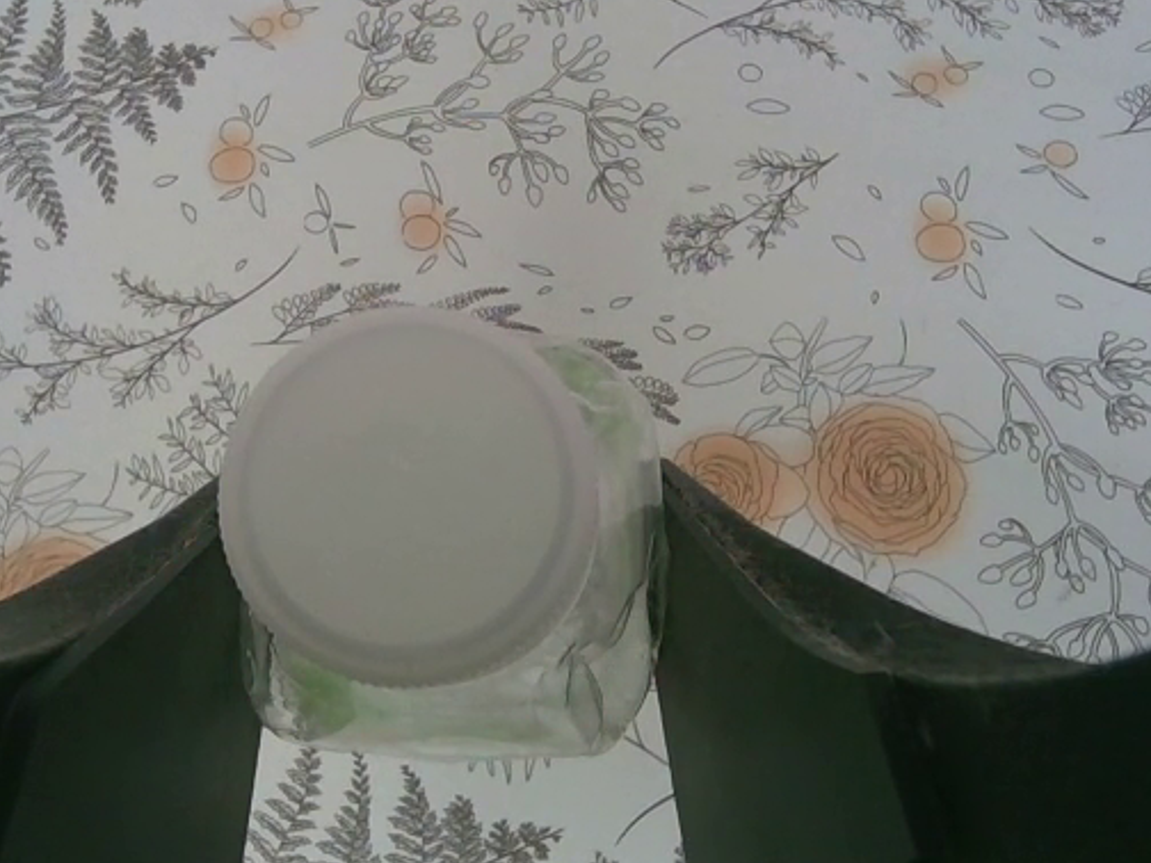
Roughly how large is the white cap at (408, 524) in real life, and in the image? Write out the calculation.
Physical size ≈ 4.6 cm
Edge pixels: (408, 309), (408, 686)
Size in pixels = 686 - 309 = 377 px
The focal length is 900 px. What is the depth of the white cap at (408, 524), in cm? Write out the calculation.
Depth = focal length * physical size / size in pixels = 900 * 4.6 / 377 = 11.0 cm
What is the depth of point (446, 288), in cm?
24.3
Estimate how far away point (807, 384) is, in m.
0.233
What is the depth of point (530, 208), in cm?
24.7
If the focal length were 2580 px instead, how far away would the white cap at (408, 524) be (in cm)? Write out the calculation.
Depth = focal length * physical size / size in pixels = 2580 * 4.6 / 377 = 31.5 cm
